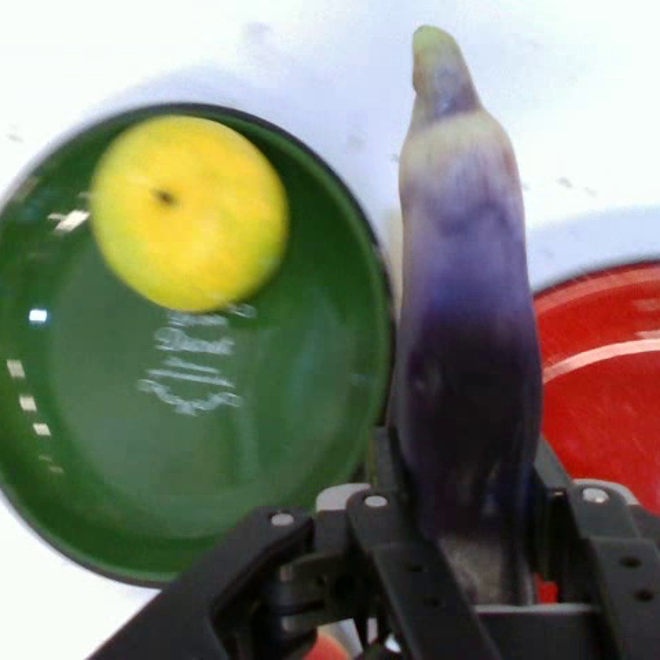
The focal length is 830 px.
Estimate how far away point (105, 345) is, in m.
0.42
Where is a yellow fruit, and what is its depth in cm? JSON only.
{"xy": [189, 211], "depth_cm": 34.0}
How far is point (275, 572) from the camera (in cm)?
12.9
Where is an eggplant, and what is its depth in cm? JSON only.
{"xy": [466, 330], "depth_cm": 14.5}
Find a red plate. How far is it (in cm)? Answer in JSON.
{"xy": [646, 399], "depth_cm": 34.4}
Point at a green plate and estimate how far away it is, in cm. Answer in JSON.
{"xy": [70, 454], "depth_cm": 42.2}
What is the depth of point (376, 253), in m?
0.36
